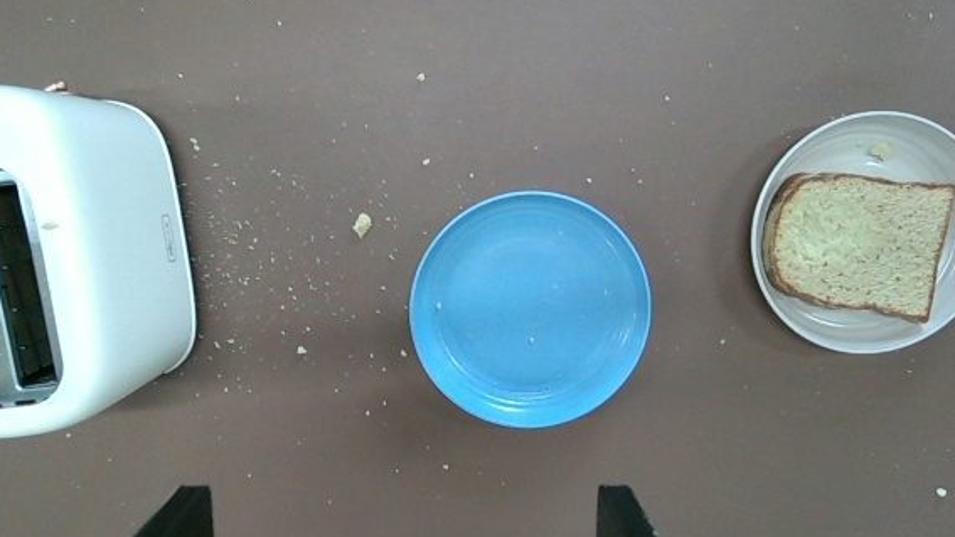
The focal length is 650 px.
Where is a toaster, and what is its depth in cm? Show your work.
Location: (56, 186)
Opposite edges: (24, 88), (73, 425)
Size in pixels = sqrt((73 - 24)^2 + (425 - 88)^2) = 341 px
Physical size ≈ 21.1 cm
Distance from the camera = focal length * physical size / size in pixels = 650 * 21.1 / 341 = 40.2 cm
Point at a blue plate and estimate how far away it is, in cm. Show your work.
Location: (531, 303)
Opposite edges: (410, 309), (650, 309)
Size in pixels = 650 - 410 = 240 px
Physical size ≈ 19.7 cm
Distance from the camera = focal length * physical size / size in pixels = 650 * 19.7 / 240 = 53.4 cm
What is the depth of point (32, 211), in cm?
39.3
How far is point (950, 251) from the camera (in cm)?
53.5
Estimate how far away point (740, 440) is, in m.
0.569
